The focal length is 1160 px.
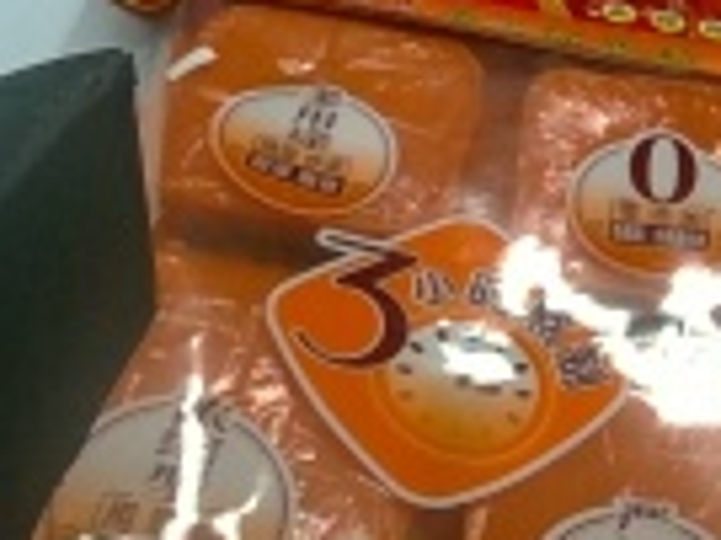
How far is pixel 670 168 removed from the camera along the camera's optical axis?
218 mm

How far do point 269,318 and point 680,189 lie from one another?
0.081m

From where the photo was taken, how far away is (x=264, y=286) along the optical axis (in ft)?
0.651

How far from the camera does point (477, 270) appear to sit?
20.4cm

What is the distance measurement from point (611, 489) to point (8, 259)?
12.0cm

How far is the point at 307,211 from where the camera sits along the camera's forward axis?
21.0 cm

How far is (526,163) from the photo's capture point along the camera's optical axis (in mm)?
221

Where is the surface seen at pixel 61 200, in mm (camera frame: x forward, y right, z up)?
(88, -21, 5)

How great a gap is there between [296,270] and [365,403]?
0.030 metres

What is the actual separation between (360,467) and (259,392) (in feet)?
0.064

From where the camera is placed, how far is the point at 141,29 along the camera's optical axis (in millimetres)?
266

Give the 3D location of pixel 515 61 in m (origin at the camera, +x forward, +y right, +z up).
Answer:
(0.243, 0.033, 0.044)

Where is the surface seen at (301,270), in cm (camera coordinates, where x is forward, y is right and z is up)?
(20.1, -0.9, 0.0)

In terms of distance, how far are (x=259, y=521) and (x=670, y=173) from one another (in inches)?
4.02

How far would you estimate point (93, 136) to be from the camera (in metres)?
0.092

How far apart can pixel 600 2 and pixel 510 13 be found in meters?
0.024

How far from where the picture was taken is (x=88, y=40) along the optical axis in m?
0.269

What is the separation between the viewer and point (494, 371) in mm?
190
